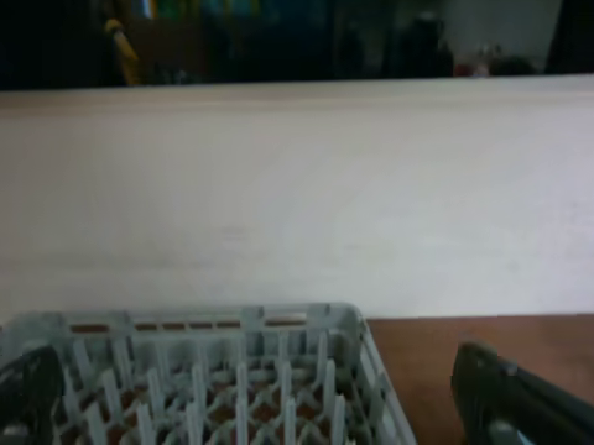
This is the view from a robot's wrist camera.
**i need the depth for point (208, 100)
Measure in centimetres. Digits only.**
54

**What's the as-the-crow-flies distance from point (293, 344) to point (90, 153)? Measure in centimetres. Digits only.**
40

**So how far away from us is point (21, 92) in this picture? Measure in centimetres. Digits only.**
53

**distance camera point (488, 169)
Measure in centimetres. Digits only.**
62

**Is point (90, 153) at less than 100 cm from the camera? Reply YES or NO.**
YES

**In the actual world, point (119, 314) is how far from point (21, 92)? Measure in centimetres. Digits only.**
34

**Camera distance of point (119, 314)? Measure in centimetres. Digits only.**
55

